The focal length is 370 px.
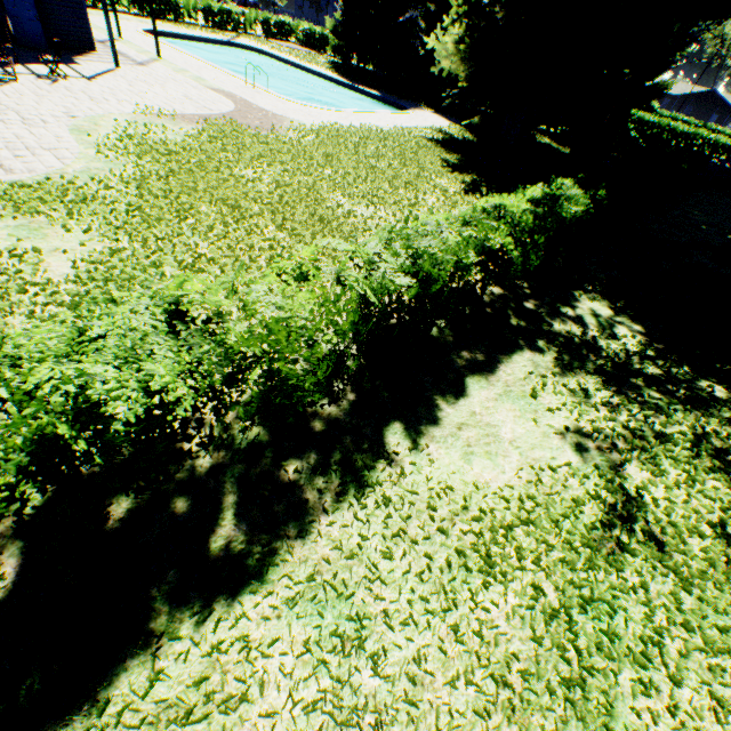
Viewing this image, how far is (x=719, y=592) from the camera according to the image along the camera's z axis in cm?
363

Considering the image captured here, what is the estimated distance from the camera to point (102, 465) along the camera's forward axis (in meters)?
2.81

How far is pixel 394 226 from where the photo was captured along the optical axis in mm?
5176

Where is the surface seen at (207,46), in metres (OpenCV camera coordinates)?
(-12.97, -26.18, 29.97)

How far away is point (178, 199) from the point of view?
8523mm

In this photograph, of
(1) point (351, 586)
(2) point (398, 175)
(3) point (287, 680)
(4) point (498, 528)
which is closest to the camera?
(3) point (287, 680)

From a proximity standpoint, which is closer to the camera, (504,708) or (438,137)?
(504,708)

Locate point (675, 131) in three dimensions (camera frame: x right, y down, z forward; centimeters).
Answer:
(3723, -2804, 4388)

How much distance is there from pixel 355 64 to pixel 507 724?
48.8 metres

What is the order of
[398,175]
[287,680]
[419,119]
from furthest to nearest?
[419,119], [398,175], [287,680]

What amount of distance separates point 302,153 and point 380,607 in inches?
532

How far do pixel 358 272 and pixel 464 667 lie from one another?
654 cm

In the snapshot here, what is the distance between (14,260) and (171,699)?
6754 mm

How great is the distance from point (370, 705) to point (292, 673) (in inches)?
24.1

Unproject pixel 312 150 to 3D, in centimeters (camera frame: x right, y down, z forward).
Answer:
(-192, -779, 1323)

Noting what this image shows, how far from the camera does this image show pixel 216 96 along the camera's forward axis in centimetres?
1631

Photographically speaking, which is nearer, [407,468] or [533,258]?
[407,468]

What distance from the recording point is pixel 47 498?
3482mm

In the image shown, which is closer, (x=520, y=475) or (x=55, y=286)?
(x=520, y=475)

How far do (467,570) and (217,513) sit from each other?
248 centimetres

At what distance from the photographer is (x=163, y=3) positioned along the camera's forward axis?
32250 millimetres

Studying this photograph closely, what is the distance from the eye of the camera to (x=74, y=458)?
8.62 feet

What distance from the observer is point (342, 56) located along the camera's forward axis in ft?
114
